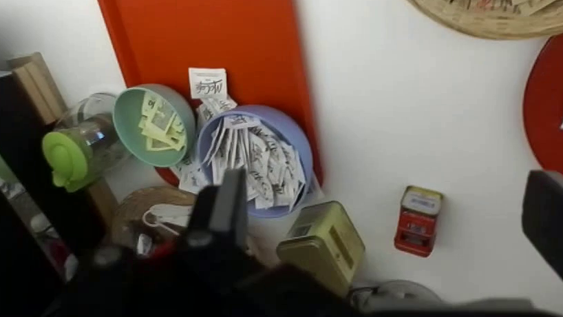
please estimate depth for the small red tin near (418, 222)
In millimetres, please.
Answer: 583 millimetres
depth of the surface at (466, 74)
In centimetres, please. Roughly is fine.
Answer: 52 centimetres
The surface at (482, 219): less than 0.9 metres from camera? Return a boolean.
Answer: true
